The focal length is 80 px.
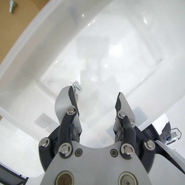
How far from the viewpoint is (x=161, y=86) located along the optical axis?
205mm

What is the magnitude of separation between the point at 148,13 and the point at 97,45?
0.126 m

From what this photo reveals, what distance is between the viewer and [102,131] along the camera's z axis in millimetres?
237

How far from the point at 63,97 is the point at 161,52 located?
0.763 ft

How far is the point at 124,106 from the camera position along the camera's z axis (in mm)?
102

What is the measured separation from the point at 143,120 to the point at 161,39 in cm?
21.0

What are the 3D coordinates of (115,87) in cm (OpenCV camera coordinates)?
(5.5, -1.3, 20.2)

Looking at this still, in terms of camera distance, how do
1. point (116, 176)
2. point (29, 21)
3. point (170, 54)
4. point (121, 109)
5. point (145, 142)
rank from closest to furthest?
point (116, 176) → point (145, 142) → point (121, 109) → point (29, 21) → point (170, 54)

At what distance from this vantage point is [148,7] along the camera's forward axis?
15.6cm

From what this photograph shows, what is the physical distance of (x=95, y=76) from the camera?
192 mm

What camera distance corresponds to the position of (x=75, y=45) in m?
0.173

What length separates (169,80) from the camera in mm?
200

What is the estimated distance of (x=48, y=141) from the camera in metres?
0.073

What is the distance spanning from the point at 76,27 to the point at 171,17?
209mm

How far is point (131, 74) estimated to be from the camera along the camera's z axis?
0.195 metres

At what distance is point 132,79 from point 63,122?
18.2 cm

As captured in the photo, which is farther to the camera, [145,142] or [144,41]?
[144,41]

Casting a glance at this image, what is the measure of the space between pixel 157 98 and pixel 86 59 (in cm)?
20.9

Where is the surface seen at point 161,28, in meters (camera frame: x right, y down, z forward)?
(0.152, -0.141, 0.168)

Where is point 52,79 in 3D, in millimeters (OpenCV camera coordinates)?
(-89, -28, 189)

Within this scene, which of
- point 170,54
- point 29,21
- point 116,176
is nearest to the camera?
point 116,176

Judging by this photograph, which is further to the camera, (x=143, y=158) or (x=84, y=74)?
(x=84, y=74)

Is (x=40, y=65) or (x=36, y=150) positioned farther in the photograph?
(x=36, y=150)
